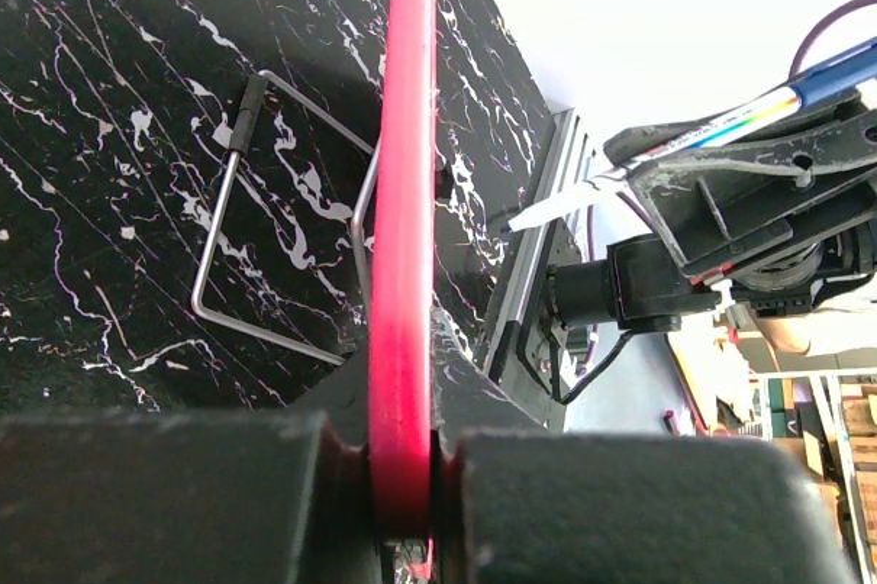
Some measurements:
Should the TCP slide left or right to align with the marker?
right
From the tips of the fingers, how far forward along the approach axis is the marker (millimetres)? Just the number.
111
